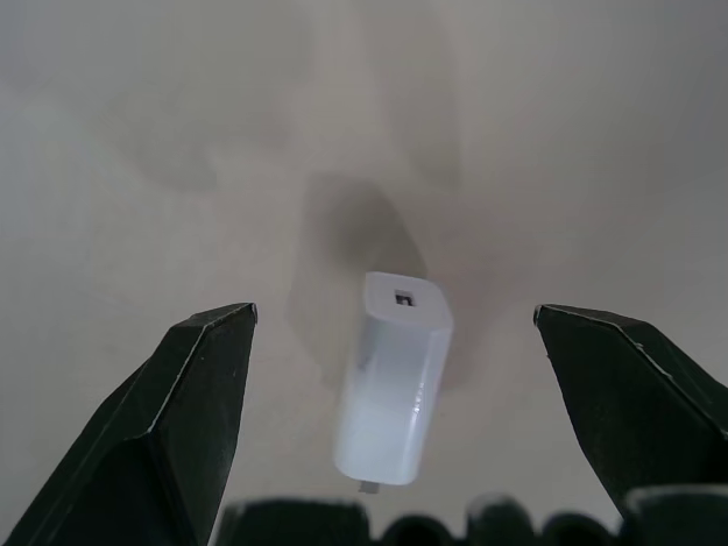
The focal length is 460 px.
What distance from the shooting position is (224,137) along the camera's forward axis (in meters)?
0.13

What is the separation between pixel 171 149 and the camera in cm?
13.2

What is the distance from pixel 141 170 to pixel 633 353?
0.13 m

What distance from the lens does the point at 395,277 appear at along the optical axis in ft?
0.45

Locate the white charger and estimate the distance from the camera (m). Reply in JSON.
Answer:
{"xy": [395, 376], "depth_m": 0.117}

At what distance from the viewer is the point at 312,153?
0.438 feet

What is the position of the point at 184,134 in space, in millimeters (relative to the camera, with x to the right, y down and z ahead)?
(-52, -40, 131)

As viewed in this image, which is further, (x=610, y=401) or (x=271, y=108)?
(x=271, y=108)

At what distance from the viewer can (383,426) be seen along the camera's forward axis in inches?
4.79

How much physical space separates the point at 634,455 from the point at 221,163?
0.12 meters

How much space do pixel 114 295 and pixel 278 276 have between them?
2.09 inches

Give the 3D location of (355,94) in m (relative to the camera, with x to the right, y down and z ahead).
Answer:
(-0.002, -0.050, 0.129)

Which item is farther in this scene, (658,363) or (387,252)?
(387,252)

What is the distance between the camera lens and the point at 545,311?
10.4cm

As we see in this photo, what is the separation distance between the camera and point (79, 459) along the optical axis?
5.7cm

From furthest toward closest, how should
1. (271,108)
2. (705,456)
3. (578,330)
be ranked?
(271,108) > (578,330) > (705,456)

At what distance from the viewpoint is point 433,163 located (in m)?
0.14

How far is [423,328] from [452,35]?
0.264 ft
